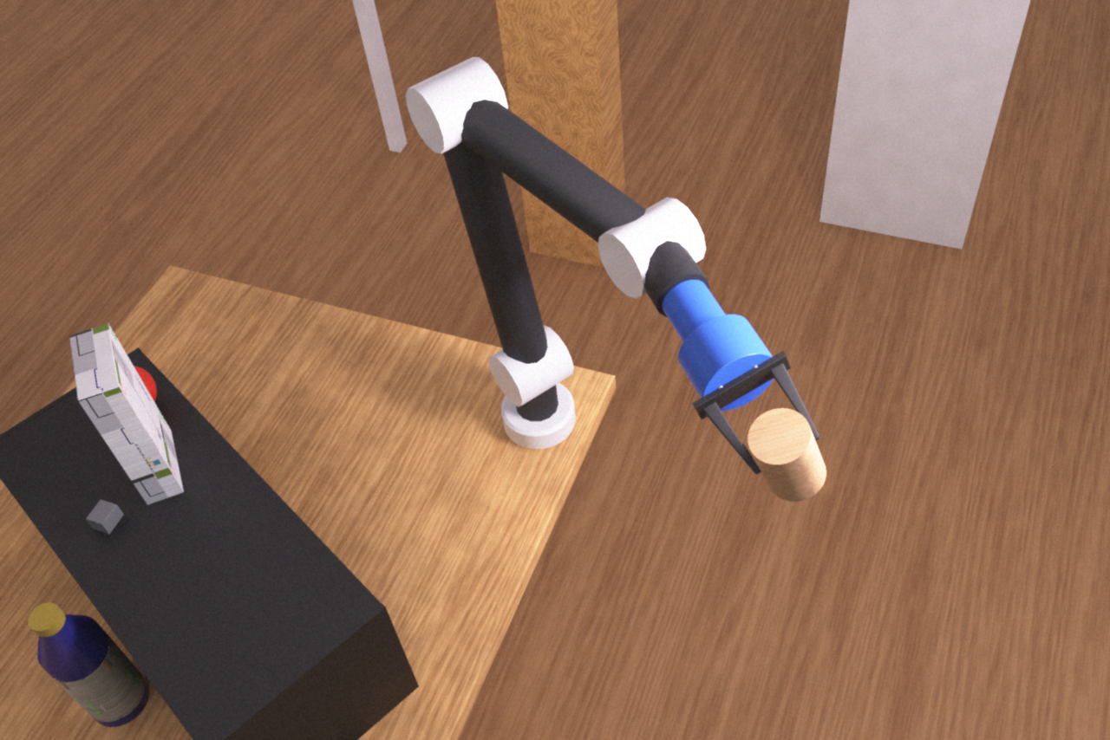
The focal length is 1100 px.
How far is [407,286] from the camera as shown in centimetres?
256.8

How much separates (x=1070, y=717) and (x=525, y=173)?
4.494 feet

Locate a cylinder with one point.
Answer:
[786, 454]

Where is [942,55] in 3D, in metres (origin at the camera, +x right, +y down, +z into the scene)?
(0.757, -0.614, 2.159)

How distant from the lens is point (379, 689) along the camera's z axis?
1.133 meters

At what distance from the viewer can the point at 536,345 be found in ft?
4.188

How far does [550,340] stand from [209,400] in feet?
1.623

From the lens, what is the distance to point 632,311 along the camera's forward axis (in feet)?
8.067

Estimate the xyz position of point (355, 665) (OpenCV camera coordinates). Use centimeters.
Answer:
(-19.4, 28.8, 107.3)

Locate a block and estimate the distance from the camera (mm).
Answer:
(104, 516), 1125 mm

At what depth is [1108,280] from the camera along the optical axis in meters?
2.402

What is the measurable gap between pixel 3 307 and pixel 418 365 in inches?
63.79

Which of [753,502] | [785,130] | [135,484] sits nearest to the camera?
[135,484]

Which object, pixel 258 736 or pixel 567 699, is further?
pixel 567 699

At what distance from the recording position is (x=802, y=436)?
2.825 feet

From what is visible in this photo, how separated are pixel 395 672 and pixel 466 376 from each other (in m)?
0.451

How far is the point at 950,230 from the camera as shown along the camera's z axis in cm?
246.4

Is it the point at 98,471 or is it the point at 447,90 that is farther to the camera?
the point at 98,471

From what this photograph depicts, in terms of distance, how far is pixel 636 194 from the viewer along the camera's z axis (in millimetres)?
2707
